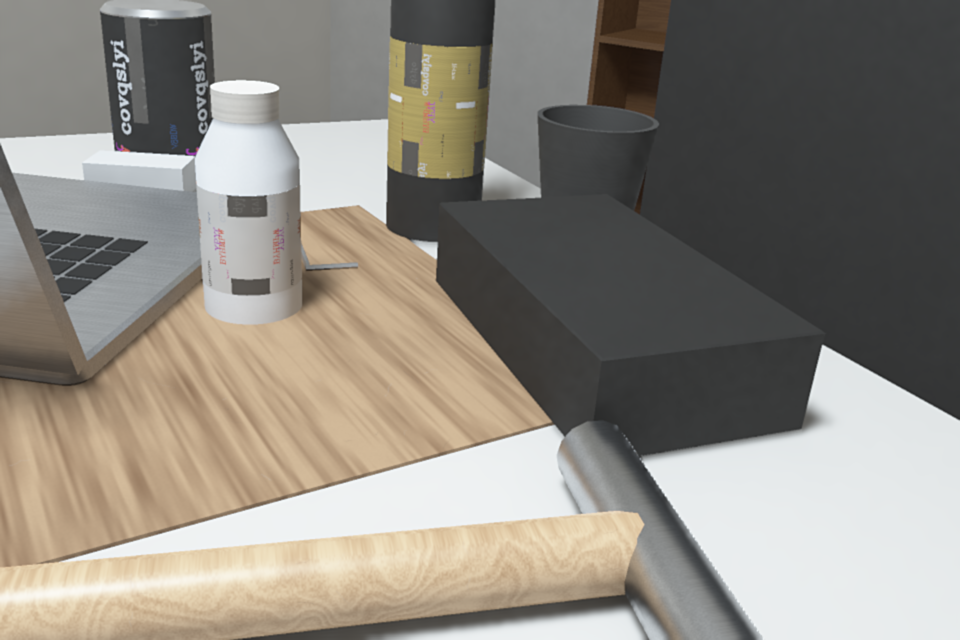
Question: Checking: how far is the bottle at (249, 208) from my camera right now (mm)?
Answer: 413 millimetres

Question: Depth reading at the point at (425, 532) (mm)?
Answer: 267 millimetres

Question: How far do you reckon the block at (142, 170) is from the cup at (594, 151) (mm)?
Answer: 293 millimetres

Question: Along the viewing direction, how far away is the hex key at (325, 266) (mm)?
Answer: 503 millimetres

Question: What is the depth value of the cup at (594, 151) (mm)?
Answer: 514 millimetres

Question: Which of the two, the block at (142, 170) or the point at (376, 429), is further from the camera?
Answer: the block at (142, 170)

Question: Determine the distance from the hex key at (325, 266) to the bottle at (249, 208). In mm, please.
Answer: 95 millimetres

